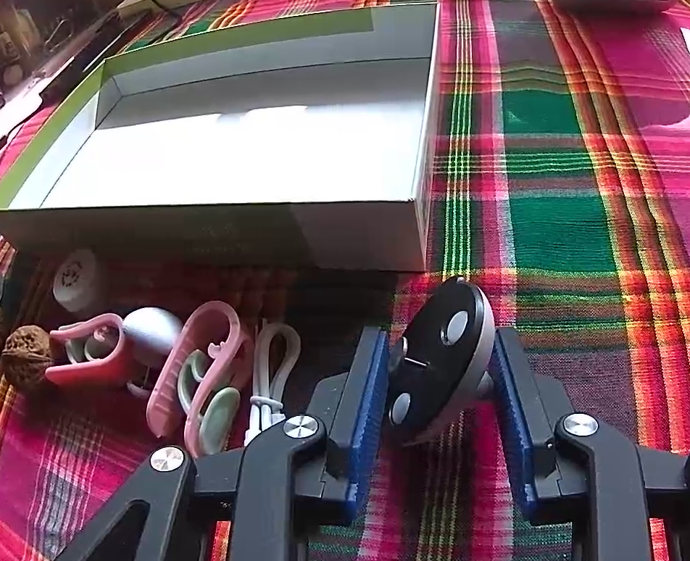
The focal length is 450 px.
How far is the shallow open box @ (235, 148) to the spot at (371, 446)? A string stretched from the shallow open box @ (235, 148) to the spot at (371, 446) would measure 174 mm.
Work out how far the spot at (575, 236) is from the camera's viewpoint. The distance from the camera to the spot at (575, 236) is 144 mm.
Is there a dark oval gadget in this image? Return a boolean. true
Measure the spot at (533, 466) to the spot at (251, 161), straight line. The 3D distance between the spot at (533, 466) and the spot at (251, 161) comes to 182 mm.
